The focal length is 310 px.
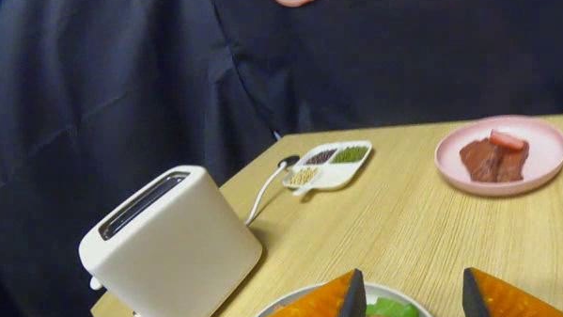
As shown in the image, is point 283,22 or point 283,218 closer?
point 283,218

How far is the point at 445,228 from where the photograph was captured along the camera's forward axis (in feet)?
0.976

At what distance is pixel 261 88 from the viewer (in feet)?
3.555

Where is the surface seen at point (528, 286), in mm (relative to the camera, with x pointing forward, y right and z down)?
(179, 194, 134)

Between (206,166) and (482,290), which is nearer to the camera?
(482,290)

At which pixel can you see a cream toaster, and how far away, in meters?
(171, 249), 0.315 meters

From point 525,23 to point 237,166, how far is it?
1000mm

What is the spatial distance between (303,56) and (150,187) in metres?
0.675

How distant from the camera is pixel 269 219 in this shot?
1.603ft

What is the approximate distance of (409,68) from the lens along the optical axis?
0.648 meters

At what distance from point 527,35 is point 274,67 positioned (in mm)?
790

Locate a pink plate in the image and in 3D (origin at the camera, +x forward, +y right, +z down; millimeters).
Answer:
(545, 160), at (287, 330, 6)

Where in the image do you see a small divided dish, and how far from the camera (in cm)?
(329, 165), 53.7 cm

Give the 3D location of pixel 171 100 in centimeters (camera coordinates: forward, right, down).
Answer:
(101.6, -40.0, -21.4)

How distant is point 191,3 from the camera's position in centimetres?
98.0

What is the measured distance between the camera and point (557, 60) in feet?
1.225

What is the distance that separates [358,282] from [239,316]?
256 millimetres

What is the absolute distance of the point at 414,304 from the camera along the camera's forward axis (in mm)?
210

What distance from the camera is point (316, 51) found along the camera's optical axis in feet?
2.762

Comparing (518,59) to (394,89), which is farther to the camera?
(394,89)
